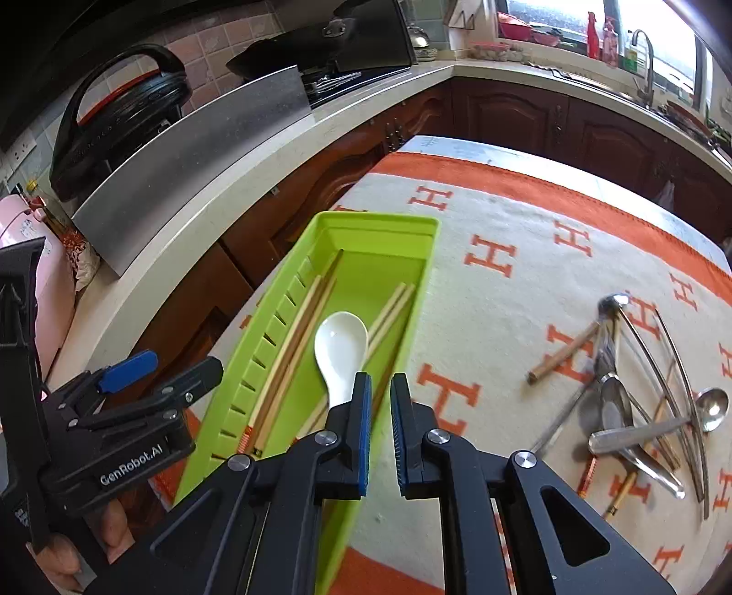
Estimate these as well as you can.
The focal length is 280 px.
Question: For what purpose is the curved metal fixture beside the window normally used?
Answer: Dispensing water at the sink

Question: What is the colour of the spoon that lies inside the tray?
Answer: The spoon inside the tray is white.

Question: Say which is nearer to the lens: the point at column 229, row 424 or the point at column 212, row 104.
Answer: The point at column 229, row 424

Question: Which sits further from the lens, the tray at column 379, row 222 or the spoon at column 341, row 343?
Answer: The tray

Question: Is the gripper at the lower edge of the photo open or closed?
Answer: The gripper is open, as there is a gap between its two jaws.

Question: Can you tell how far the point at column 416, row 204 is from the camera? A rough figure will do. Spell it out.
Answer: Three hundred eleven millimetres

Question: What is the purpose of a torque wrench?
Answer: A torque wrench is used to tighten a fastener to a specified torque.

